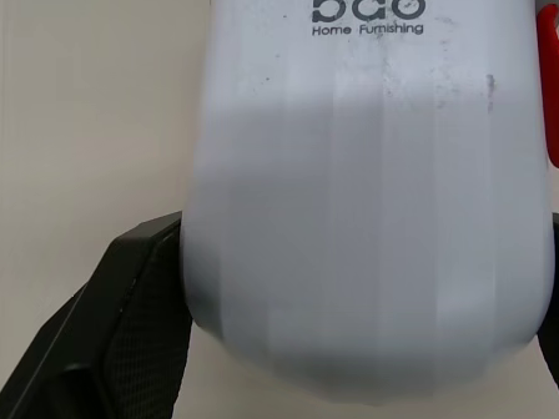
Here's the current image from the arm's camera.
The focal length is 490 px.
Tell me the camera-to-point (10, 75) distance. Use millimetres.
161 millimetres.
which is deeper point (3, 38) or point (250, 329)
Point (3, 38).
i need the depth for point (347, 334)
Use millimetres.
68 millimetres.
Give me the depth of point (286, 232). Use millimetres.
73 millimetres.
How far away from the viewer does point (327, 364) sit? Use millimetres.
70 millimetres.
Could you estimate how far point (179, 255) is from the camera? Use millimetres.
85 millimetres.
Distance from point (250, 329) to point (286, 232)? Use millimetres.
15 millimetres.
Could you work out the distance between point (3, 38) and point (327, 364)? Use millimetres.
156 millimetres.
